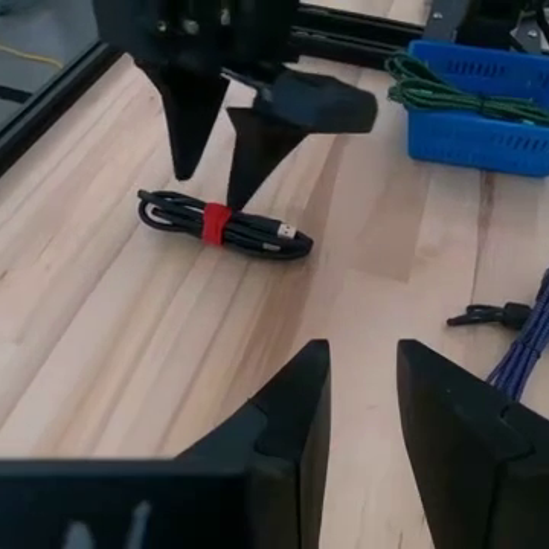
[request] What's the left-right and up-down distance between where the gripper is pointing and the blue basket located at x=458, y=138?
[reply] 4.0 inches to the right / 1.0 inches up
[request] Is the blue basket beyond where the jaws end up after a 20 inches advance along their pointing direction? Write 1 for yes and 0 for no.
[reply] 0
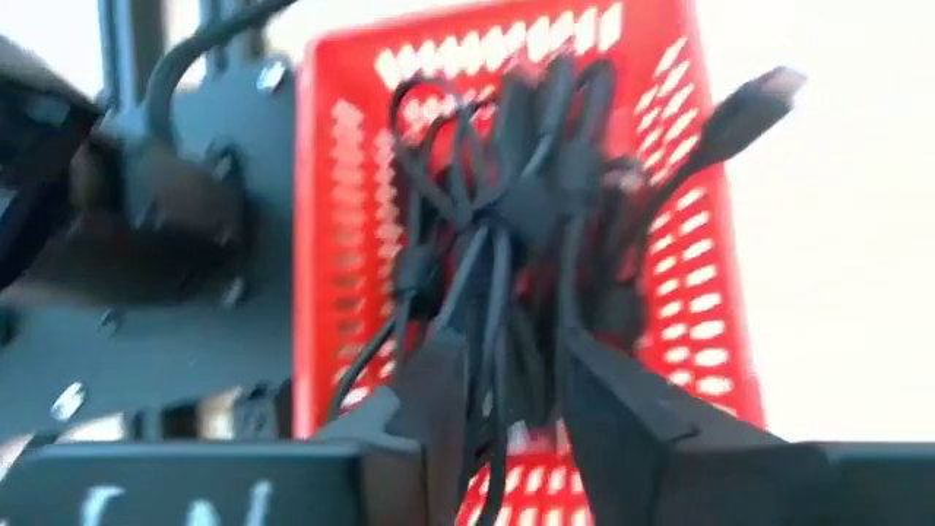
[request] What's the left-right and up-down distance between where the gripper is pointing and the red basket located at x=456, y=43?
[reply] 0.6 inches to the left / 2.8 inches up
[request] Is the red basket beyond where the jaws end up after a 1.3 inches advance along their pointing direction? Write 1 for yes and 0 for no.
[reply] 1
